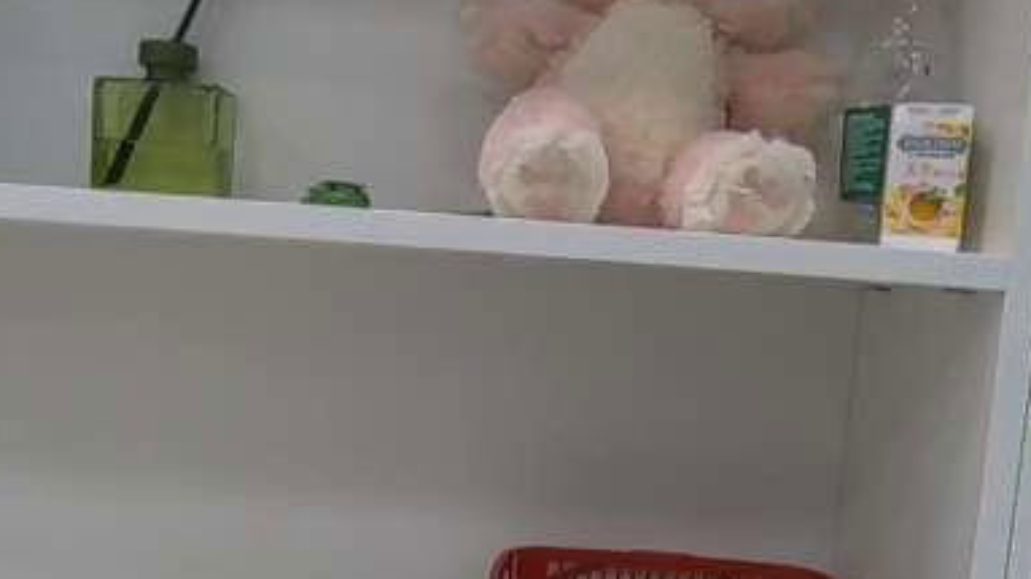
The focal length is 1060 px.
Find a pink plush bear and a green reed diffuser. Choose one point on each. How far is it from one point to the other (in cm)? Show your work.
Pink plush bear: pixel (668, 87), depth ~ 64.2 cm
Green reed diffuser: pixel (160, 122), depth ~ 73.2 cm
Difference in the image plane ~ 33.8 cm
Depth difference = 73.2 - 64.2 = 9.0 cm
Straight-line distance = sqrt(difference in the image plane**2 + depth difference**2) = sqrt(33.8**2 + 9.0**2) = 35.0 cm
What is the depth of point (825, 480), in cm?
79.2
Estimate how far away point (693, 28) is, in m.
0.66
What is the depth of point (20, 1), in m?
0.76
